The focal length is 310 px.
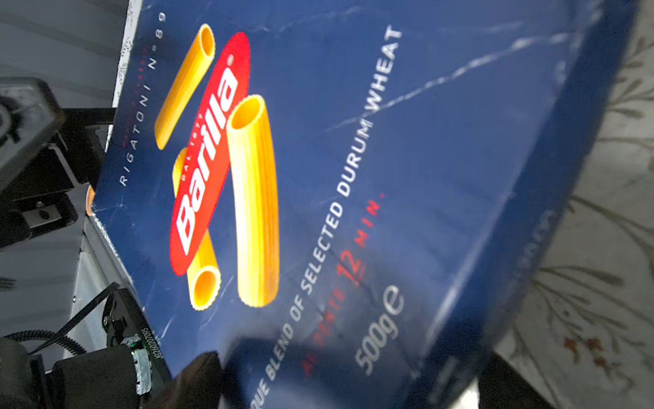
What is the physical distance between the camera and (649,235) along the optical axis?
0.083 meters

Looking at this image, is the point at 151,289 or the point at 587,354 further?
the point at 151,289

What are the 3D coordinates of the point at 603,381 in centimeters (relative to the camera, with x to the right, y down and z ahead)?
(8.4, 5.0, 9.0)

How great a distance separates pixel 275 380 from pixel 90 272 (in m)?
0.502

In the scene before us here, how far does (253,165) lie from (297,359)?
2.09 inches

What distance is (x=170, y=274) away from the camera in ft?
0.423

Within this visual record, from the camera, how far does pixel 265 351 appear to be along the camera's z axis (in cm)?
8.9

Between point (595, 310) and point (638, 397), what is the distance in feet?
0.076

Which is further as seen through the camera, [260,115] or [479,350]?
[260,115]

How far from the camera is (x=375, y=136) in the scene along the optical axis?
0.217 ft

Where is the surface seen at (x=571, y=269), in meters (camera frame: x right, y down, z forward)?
(0.079, 0.020, 0.095)

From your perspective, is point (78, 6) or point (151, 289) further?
point (78, 6)

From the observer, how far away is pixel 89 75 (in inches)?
18.08

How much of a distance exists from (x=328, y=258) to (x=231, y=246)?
0.041m

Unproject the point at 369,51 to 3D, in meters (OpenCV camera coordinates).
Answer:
(0.010, -0.032, 0.068)

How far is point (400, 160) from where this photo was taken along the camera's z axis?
0.062 metres

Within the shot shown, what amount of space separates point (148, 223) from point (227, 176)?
0.064 meters

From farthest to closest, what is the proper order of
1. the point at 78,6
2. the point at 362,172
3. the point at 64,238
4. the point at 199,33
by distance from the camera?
the point at 64,238, the point at 78,6, the point at 199,33, the point at 362,172

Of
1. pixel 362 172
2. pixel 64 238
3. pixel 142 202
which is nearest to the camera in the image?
pixel 362 172

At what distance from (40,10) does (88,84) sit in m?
0.090

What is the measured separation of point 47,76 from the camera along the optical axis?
17.02 inches

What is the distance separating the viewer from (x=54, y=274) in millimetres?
525

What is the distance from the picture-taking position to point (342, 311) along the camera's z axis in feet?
0.237
